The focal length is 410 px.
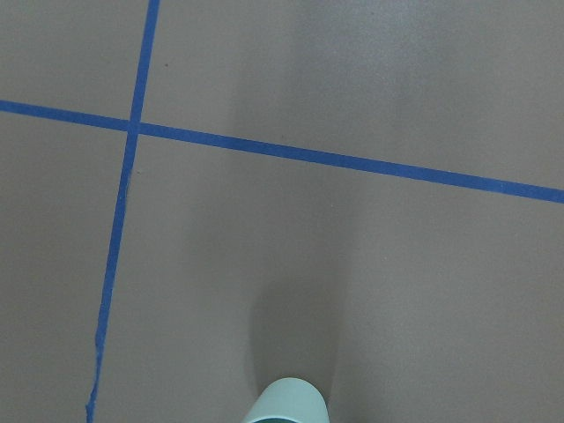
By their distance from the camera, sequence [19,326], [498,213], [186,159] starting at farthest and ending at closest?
[19,326]
[186,159]
[498,213]

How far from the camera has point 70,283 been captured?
0.371m

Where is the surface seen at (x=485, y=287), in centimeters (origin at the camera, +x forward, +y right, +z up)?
(32.4, 16.2, -6.2)

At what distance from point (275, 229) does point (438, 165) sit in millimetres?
142

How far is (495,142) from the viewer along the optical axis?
32.0cm

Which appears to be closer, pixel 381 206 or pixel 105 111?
pixel 381 206

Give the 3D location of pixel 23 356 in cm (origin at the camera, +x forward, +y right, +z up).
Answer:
(37.9, -24.3, -13.7)

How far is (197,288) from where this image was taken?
35.5 cm

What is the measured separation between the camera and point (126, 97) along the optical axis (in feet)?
1.176

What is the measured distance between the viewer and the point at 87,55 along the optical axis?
1.188 feet

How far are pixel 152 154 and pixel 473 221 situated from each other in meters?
0.274

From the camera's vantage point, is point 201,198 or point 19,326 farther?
point 19,326

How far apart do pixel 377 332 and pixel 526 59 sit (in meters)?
0.246

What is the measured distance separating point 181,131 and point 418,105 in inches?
7.85

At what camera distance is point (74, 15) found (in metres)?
0.363

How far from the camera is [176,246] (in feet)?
1.170

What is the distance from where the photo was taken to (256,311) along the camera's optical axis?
349 millimetres

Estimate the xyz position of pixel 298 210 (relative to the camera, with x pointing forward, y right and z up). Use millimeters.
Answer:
(342, 14, 0)

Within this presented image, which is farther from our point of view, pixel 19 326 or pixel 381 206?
pixel 19 326

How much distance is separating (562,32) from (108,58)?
372 mm

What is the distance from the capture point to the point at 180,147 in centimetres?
35.3

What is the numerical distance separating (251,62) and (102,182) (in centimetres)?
16.9

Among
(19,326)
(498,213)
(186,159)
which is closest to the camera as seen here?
(498,213)
